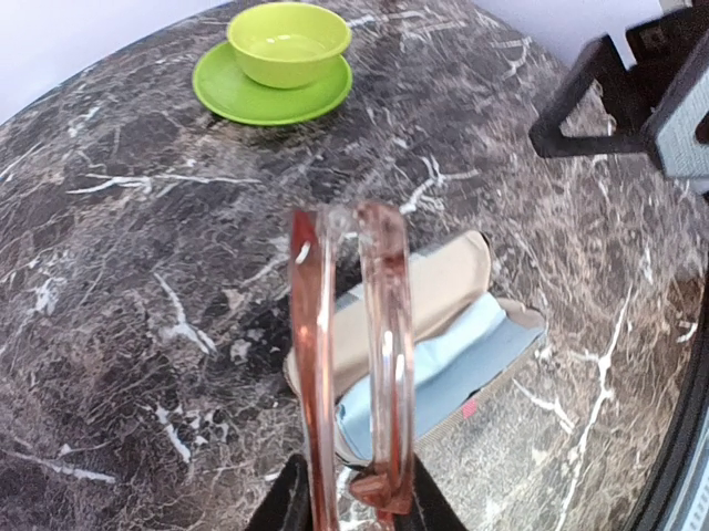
The spot at column 623, row 423 or the spot at column 274, row 462: which one is nearer the camera?
A. the spot at column 623, row 423 B. the spot at column 274, row 462
B
For this image, determine the depth of the spot at column 234, row 153.
A. 59.7 cm B. 29.8 cm
B
How much is the distance from the spot at column 274, row 462 to the spot at column 102, row 309?
A. 10.4 cm B. 15.6 cm
B
How far is the spot at column 94, row 152 to the spot at column 481, row 388?
A. 76.9 cm B. 35.6 cm
B
Looking at this photo, what's the depth of the spot at column 481, row 388?
A. 19.4 cm B. 36.3 cm
A
What depth does the camera see the spot at column 205, row 242 at?
A. 100.0 cm B. 40.8 cm C. 26.1 cm D. 63.9 cm
C
The spot at column 102, row 309 closer than the spot at column 94, row 152?
A. No B. Yes
B
